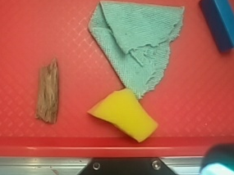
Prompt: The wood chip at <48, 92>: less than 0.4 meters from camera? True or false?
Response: true

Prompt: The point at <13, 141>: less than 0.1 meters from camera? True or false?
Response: false

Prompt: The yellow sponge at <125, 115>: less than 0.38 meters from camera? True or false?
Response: true

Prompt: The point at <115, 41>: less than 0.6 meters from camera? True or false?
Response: true

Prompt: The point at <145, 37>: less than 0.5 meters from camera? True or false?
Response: true

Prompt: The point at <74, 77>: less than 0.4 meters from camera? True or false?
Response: true

